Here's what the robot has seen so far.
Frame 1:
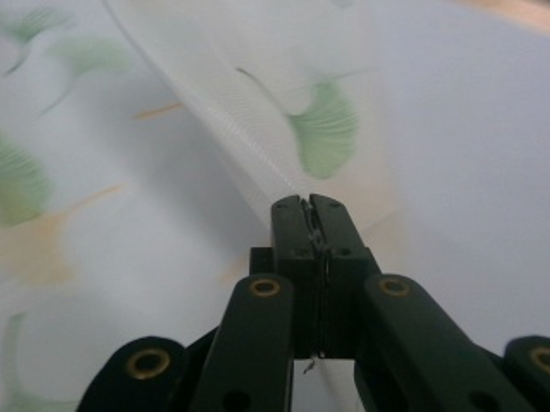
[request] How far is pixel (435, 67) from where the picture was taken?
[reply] 9.5 inches
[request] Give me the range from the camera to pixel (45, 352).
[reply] 6.2 inches
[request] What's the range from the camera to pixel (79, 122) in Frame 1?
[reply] 8.4 inches
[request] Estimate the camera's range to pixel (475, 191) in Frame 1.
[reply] 7.9 inches
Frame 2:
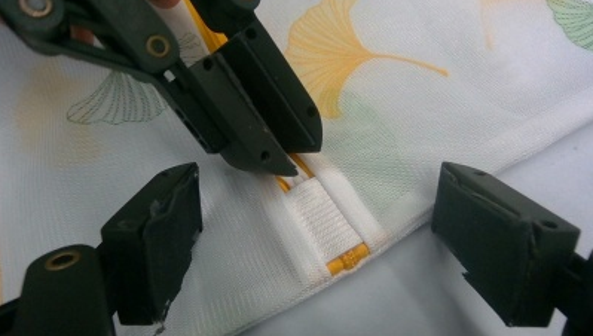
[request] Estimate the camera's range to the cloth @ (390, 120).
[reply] 4.6 inches
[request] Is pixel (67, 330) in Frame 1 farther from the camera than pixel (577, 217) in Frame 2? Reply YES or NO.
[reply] YES
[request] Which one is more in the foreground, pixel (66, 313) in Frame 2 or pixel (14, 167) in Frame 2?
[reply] Pixel (66, 313) in Frame 2
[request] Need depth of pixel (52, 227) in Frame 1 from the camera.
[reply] 7.2 inches
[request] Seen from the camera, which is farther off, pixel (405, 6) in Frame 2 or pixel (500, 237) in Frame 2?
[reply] Pixel (405, 6) in Frame 2
